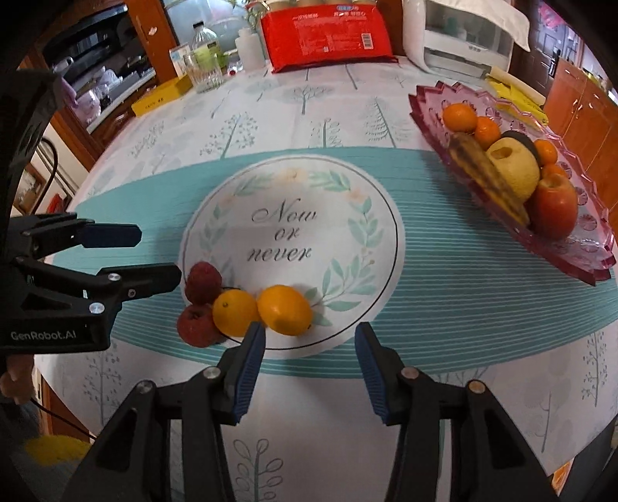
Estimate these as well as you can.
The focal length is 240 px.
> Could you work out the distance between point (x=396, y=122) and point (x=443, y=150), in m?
0.170 meters
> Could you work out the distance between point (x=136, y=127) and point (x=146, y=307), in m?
0.552 meters
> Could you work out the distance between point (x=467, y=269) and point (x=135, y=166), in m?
0.491 meters
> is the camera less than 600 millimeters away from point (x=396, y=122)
yes
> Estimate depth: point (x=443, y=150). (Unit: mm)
128 millimeters
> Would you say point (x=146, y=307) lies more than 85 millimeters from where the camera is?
yes
